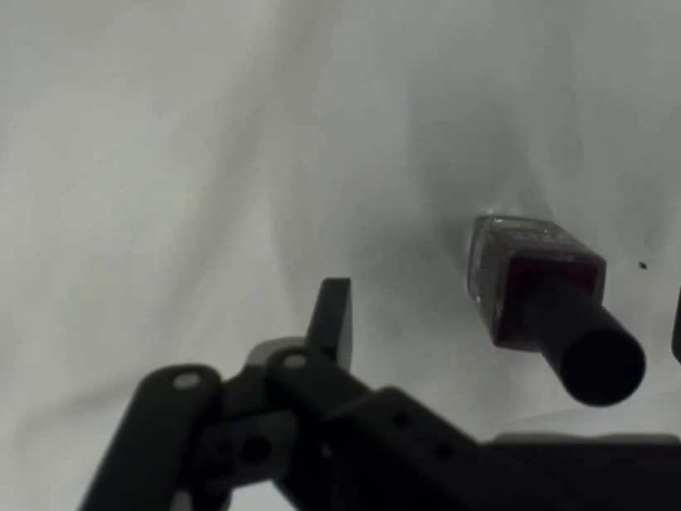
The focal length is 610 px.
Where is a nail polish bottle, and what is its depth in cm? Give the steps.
Position in the image: (535, 288)
Edge pixels: (490, 335), (604, 286)
Size in pixels = √((604 - 490)² + (335 - 286)²) = 124 px
Real size ≈ 3.1 cm
Distance = focal length · real size / size in pixels = 610 · 3.1 / 124 = 15.2 cm
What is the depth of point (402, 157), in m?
0.191
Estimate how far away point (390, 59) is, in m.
0.184
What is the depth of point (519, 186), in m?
0.194
